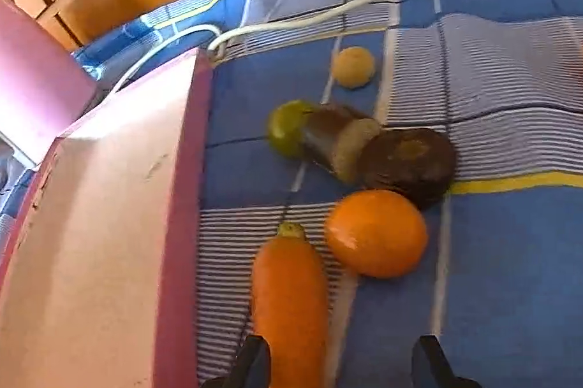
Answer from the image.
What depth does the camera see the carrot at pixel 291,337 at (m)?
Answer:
Maybe 0.128 m.
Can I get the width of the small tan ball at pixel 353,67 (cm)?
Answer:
That'd be about 2.8 cm.
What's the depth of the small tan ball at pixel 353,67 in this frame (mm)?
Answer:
225 mm.
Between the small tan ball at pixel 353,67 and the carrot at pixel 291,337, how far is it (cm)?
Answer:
Around 17.2 cm, point to point.
